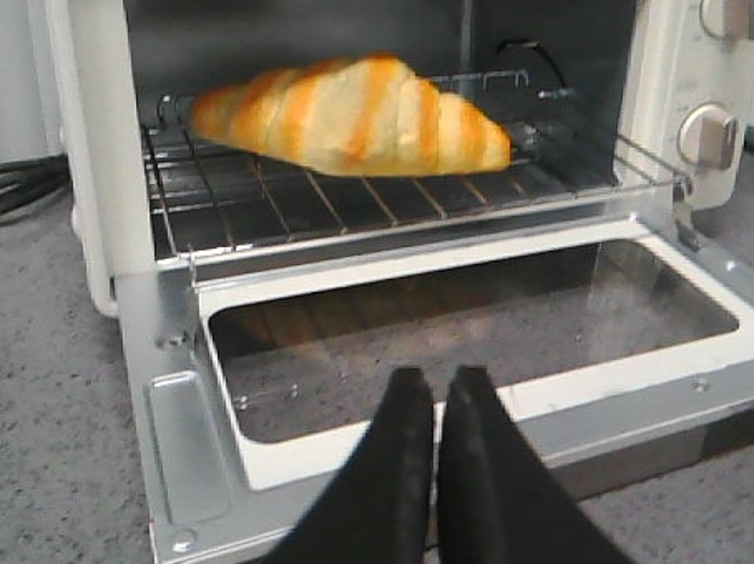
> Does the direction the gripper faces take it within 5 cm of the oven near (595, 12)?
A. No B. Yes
A
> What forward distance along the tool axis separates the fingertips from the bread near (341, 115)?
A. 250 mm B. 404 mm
A
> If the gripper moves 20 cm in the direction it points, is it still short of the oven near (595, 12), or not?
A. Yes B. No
A
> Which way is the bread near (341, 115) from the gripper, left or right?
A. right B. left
B
